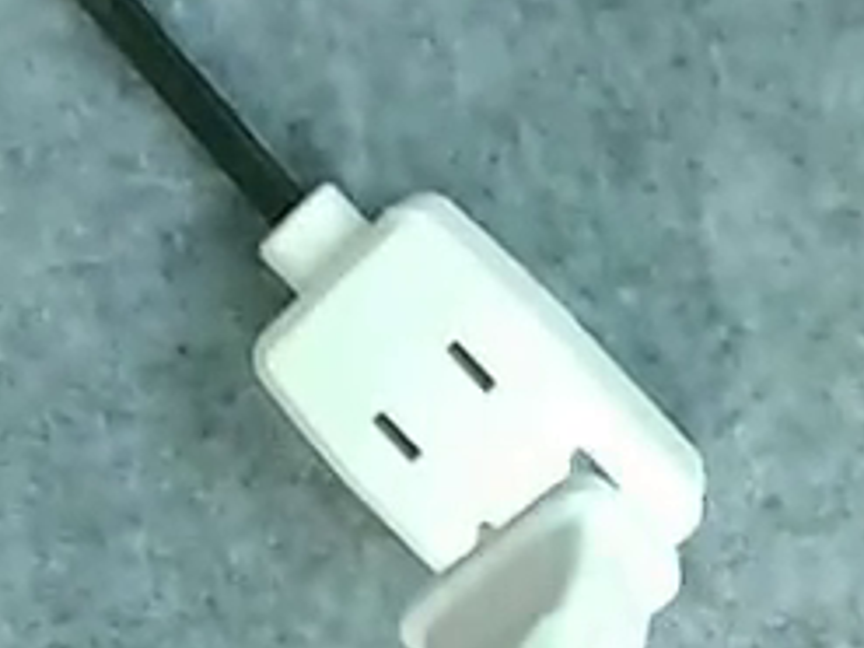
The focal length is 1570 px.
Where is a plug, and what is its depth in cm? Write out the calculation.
Position in the image: (435, 376)
Endpoints: (363, 500), (559, 305)
Apparent size = sqrt((559 - 363)^2 + (500 - 305)^2) = 276 px
Physical size: about 3.1 cm
Depth = focal length * physical size / apparent size = 1570 * 3.1 / 276 = 17.6 cm
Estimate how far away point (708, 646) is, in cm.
20.5
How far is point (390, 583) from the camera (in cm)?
20.0
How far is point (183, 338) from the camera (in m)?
0.188
